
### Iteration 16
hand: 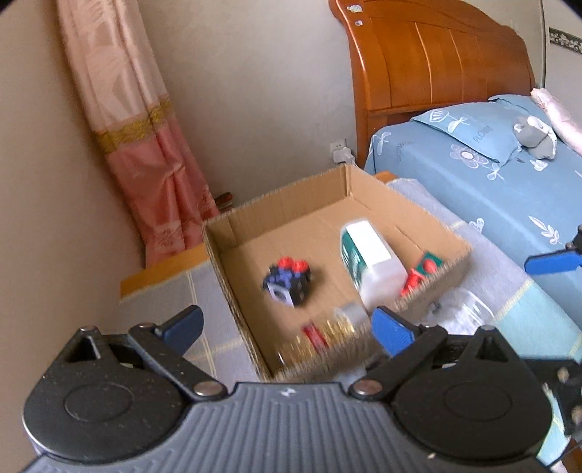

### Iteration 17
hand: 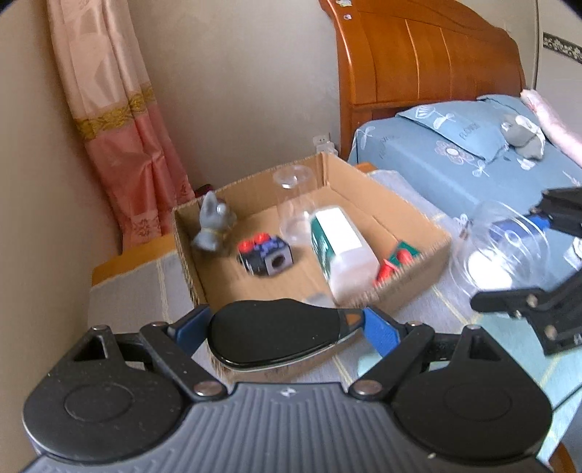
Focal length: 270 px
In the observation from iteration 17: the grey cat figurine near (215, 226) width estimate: 41 mm
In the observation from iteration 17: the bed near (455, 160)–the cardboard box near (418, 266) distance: 701 mm
